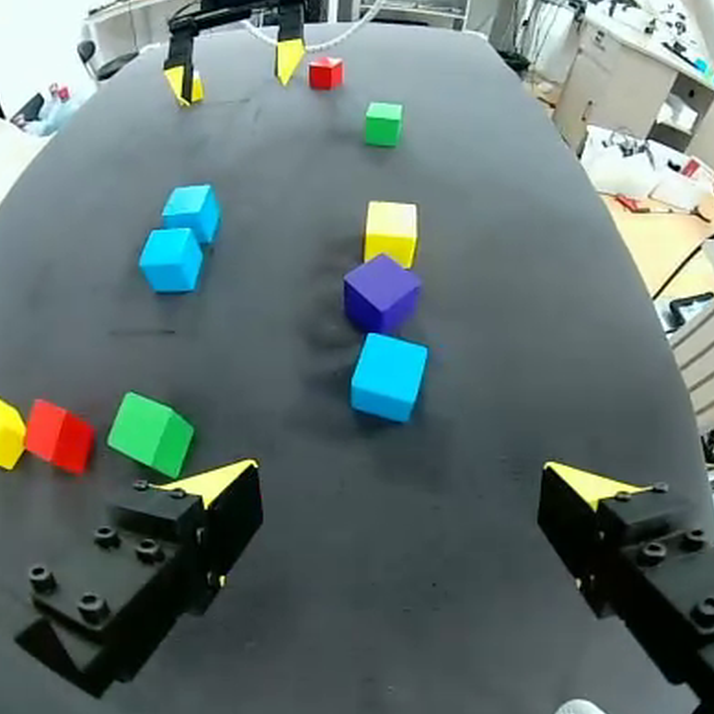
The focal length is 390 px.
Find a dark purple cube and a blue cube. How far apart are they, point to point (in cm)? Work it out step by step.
Dark purple cube: pixel (383, 291), depth: about 20.3 cm
Blue cube: pixel (391, 365), depth: about 18.1 cm
Gap across the image: about 3.7 cm
Depth gap = 20.3 - 18.1 = 2.2 cm
Distance = sqrt(gap across the image^2 + depth gap^2) = sqrt(3.7^2 + 2.2^2) = 4.3 cm
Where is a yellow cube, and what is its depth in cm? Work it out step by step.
Pixel: (391, 225)
Edge pixels: (367, 232), (416, 236)
Span in the image = sqrt((416 - 367)^2 + (236 - 232)^2) = 49 px
True span: about 2.9 cm
Distance = focal length * true span / span in the image = 390 * 2.9 / 49 = 23.1 cm
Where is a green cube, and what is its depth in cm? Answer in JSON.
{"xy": [149, 433], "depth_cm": 14.9}
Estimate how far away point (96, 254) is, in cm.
23.4
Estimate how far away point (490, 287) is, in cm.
25.1
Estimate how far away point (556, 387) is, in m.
0.22
